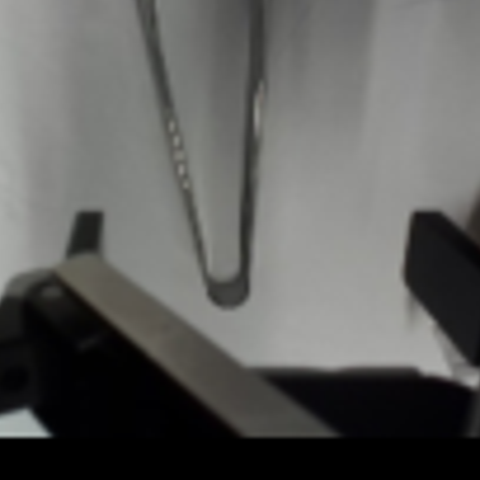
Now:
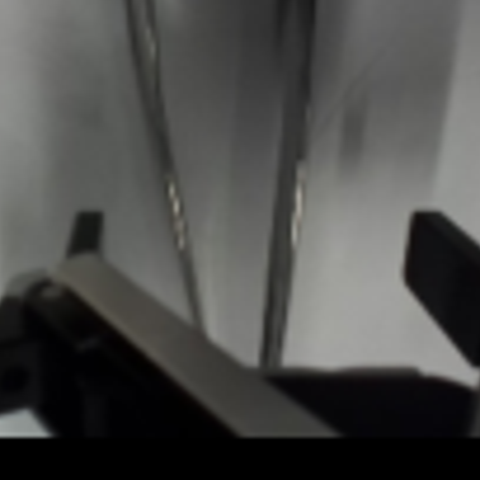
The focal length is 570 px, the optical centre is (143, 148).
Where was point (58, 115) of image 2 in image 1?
[80, 49]
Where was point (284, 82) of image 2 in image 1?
[250, 18]
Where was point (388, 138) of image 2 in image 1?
[330, 59]
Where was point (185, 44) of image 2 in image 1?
out of view
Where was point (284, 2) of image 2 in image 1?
out of view
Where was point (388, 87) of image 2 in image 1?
[328, 19]
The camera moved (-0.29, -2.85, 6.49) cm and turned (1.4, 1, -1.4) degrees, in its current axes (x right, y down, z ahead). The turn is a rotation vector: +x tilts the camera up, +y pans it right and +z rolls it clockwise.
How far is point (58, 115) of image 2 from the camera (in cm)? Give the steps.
In image 1: (80, 49)
Lens distortion: small
Corrected for the turn = (80, 49) rotated by (-1.4, -1, 1.4) degrees = (72, 61)
Disparity in y = 61 - 115 = -54 px
Pixels from centre = 61 - 148 = -87 px
Depth = (focal length * move down - pixels from centre * move ahead) / disparity = (570 * (-2.85) - (-87) * 6.49) / (-54) = (-1624.5 - (-564.63)) / (-54) = -1059.87 / (-54) = 19.6 cm
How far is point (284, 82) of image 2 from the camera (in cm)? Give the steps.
In image 1: (250, 18)
Lens distortion: small
Corrected for the turn = (250, 18) rotated by (-1.4, -1, 1.4) degrees = (242, 35)
Disparity in y = 35 - 82 = -47 px
Pixels from centre = 35 - 148 = -113 px
Depth = (focal length * move down - pixels from centre * move ahead) / disparity = (570 * (-2.85) - (-113) * 6.49) / (-47) = (-1624.5 - (-733.37)) / (-47) = -891.13 / (-47) = 19.0 cm
